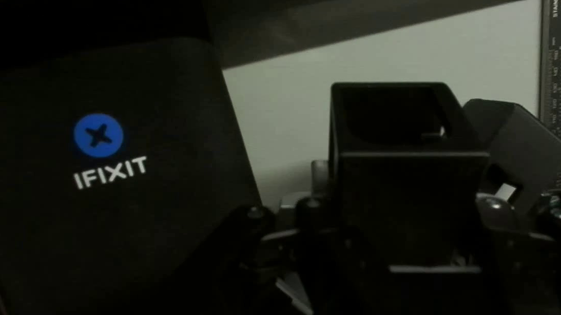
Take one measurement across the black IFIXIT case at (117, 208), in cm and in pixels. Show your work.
True size: about 12.2 cm
Edges: (83, 50), (136, 295)
Size in pixels = sqrt((136 - 83)^2 + (295 - 50)^2) = 251 px
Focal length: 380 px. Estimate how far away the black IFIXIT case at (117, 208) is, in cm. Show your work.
Distance from the camera = focal length * true size / size in pixels = 380 * 12.2 / 251 = 18.5 cm
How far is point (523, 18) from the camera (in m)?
0.23
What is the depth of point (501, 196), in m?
0.21
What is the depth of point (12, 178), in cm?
17.1
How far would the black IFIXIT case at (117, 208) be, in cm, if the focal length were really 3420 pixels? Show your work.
Distance from the camera = focal length * true size / size in pixels = 3420 * 12.2 / 251 = 166.2 cm
